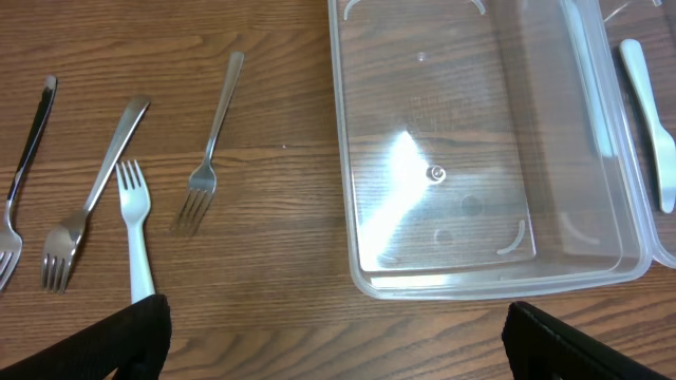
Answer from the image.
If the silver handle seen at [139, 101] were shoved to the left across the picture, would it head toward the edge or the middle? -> the edge
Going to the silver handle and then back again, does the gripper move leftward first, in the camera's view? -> yes
